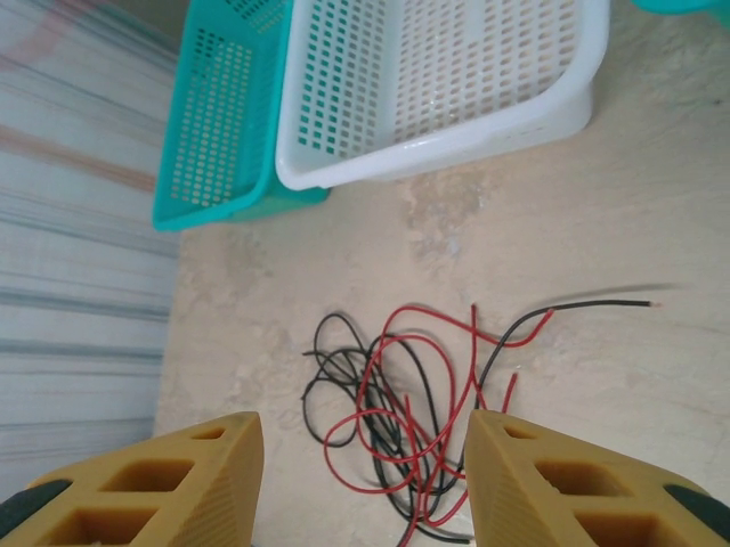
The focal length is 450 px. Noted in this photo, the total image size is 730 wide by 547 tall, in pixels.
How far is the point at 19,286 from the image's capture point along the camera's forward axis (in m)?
0.65

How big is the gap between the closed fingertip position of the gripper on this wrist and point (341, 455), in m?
0.35

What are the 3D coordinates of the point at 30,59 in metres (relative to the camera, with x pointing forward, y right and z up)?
(0.677, -0.504, 0.320)

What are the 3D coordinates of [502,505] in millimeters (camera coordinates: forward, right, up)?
(72, 23, -38)

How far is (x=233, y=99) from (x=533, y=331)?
0.54m

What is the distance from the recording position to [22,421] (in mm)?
640

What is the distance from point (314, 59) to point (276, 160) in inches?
4.21

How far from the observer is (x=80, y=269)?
2.321ft

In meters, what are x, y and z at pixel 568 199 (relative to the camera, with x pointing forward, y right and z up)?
(0.315, 0.145, 0.050)

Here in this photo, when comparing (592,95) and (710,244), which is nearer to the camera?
(710,244)

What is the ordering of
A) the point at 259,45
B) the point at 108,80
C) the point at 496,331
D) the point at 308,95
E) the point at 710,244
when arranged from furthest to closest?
the point at 108,80, the point at 259,45, the point at 308,95, the point at 496,331, the point at 710,244

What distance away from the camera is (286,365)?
50.1 cm

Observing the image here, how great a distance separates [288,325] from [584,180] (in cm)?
33.7

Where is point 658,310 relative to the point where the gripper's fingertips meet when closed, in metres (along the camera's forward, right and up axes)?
(0.172, 0.176, 0.010)

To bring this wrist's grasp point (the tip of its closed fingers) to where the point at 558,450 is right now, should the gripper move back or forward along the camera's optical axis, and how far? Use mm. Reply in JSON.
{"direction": "back", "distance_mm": 21}

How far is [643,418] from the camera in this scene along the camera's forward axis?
10.30 inches

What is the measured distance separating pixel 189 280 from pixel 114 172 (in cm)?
23.8

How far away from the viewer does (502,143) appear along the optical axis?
32.7 centimetres

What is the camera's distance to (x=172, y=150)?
588 mm

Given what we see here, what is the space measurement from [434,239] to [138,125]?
0.65 meters

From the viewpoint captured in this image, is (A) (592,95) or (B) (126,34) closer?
(A) (592,95)

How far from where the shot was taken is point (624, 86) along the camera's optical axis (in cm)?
30.2

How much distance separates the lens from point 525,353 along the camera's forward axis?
31.7 cm

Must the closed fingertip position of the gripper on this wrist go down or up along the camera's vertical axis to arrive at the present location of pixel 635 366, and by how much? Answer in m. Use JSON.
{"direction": "down", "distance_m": 0.024}

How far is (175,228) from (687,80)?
492 mm

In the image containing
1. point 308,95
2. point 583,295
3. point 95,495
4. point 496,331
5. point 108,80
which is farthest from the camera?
point 108,80

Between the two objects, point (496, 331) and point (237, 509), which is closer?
point (237, 509)
